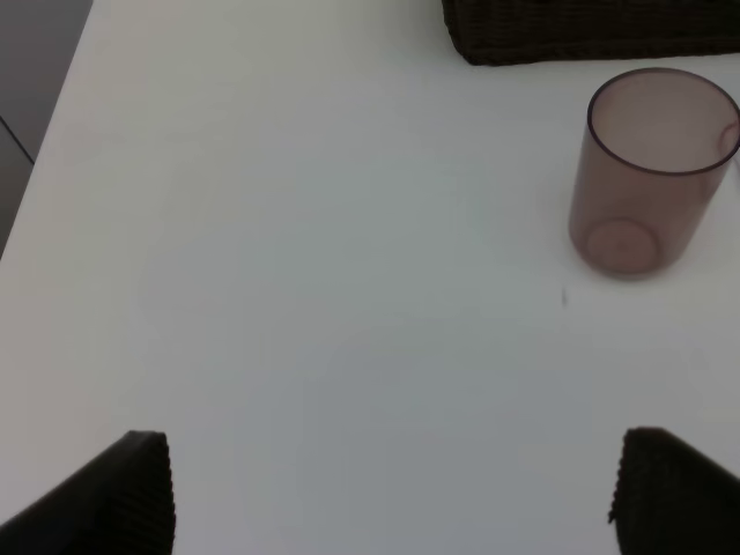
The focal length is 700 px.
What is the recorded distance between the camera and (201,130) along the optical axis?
478 mm

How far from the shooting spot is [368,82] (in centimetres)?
49.2

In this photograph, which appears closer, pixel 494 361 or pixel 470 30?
pixel 494 361

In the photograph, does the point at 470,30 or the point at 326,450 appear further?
the point at 470,30

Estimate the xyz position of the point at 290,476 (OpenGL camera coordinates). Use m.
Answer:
(-0.039, -0.099, -0.347)

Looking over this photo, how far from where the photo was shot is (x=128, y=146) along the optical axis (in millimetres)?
476

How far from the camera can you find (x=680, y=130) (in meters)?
0.364

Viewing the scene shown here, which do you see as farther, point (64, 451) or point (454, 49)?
point (454, 49)

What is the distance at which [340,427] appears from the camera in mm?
358

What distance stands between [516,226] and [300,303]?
136 mm

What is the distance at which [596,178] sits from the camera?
0.344 metres

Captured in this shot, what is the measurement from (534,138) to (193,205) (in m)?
0.221

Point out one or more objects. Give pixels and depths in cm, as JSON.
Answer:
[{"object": "cup", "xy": [648, 171], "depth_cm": 31.5}]

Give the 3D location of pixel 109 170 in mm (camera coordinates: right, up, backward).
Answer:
(-171, 68, -465)

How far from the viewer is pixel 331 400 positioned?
14.43 inches

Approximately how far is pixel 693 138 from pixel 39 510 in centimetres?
35.5

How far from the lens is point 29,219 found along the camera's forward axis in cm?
44.8

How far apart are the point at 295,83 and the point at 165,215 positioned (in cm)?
13.5
